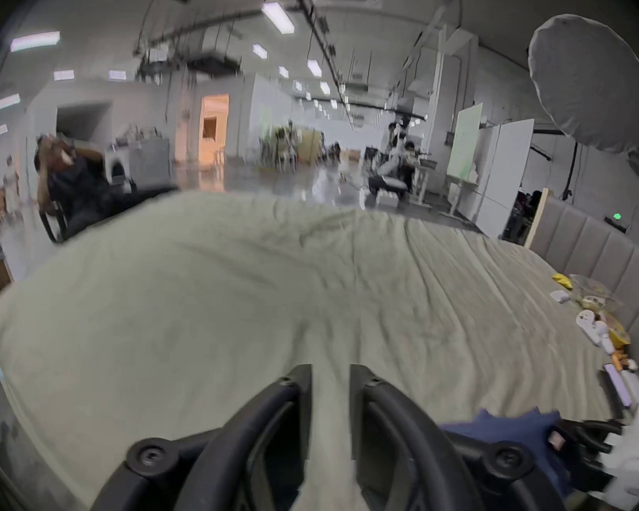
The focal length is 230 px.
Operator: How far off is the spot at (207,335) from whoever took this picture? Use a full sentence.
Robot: The spot at (207,335) is at a depth of 10.9 inches.
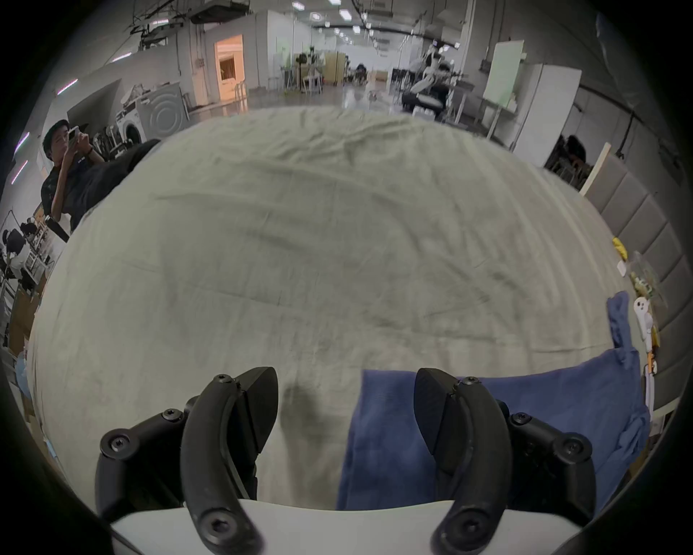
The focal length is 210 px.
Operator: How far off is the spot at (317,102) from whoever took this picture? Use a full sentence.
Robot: The spot at (317,102) is at a depth of 111.3 inches.
